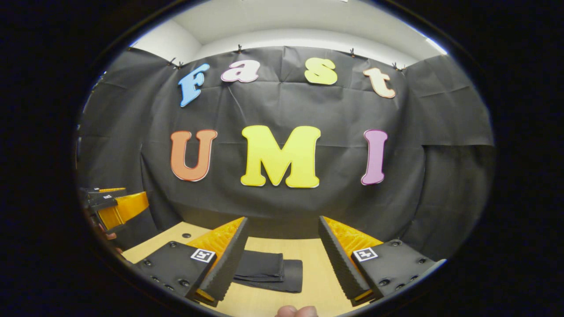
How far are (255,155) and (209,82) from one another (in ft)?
1.885

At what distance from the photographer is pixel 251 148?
0.589 metres

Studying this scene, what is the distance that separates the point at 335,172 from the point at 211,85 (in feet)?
2.712

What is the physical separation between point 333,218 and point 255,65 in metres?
1.011

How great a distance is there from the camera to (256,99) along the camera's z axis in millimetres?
596

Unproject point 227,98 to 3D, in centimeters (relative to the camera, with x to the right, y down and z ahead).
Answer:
(-28.2, -36.1, 59.8)

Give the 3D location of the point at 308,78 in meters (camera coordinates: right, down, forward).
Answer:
(0.130, -0.507, 0.614)

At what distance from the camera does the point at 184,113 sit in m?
0.605

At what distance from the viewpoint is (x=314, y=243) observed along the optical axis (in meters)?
0.606

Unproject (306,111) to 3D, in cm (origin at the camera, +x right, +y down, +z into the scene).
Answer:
(10.3, -26.5, 60.3)

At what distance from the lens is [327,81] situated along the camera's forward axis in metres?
0.616

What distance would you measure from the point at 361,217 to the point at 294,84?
864 mm

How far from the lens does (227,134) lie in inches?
23.46

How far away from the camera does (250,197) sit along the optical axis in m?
0.589

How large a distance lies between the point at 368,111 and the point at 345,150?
0.300m

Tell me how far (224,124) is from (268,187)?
385 mm

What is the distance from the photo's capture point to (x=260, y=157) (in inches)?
23.17

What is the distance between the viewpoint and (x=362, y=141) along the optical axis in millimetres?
594
